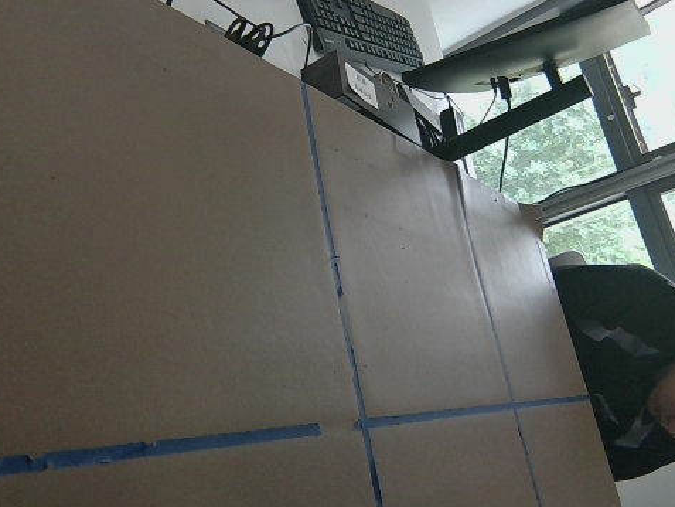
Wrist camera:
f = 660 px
Q: For the log: distance between pixel (570, 207) and pixel (408, 398), in cm? A rough figure will do. Say it as you would aloud.
A: Eighty-six centimetres.
Q: is pixel (388, 203) more distant from the lens than pixel (221, 462)
True or false?
A: True.
Q: Compute the depth of pixel (570, 207) in camera coordinates. (in cm) A rough figure will do. Say it as you would aloud.
A: One hundred forty-four centimetres.
Q: Which one is less deep in the scene, pixel (408, 172) or pixel (408, 398)?
A: Pixel (408, 398).
Q: Range to pixel (255, 241), in cm? A rough figure will do. Say it as you would aloud.
A: Sixty-one centimetres.
Q: Depth of pixel (91, 20) from the viewer, in cm? A rough figure will do. Say it as you would aloud.
A: Fifty-three centimetres.
Q: Determine the distance from pixel (221, 462) to pixel (255, 241). (in cm) A rough figure will do. Say it as you would aloud.
A: Twenty centimetres.
